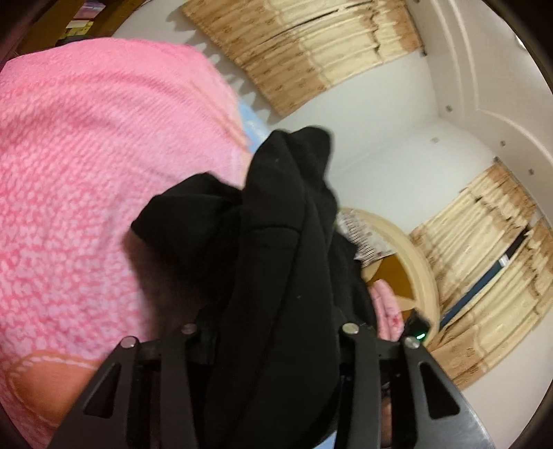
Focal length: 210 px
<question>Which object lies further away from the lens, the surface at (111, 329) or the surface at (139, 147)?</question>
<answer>the surface at (139, 147)</answer>
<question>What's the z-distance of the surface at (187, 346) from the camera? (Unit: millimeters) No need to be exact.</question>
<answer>approx. 67 mm</answer>
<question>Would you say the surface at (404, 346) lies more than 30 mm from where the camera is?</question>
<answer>yes</answer>
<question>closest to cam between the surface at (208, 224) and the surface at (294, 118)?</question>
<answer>the surface at (208, 224)</answer>
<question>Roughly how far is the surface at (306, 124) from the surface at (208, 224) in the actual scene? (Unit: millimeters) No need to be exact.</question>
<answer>approx. 2110 mm</answer>
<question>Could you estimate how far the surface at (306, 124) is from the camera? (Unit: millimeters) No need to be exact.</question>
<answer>approx. 1858 mm</answer>
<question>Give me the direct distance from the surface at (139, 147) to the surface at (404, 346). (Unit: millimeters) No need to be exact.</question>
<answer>approx. 198 mm</answer>
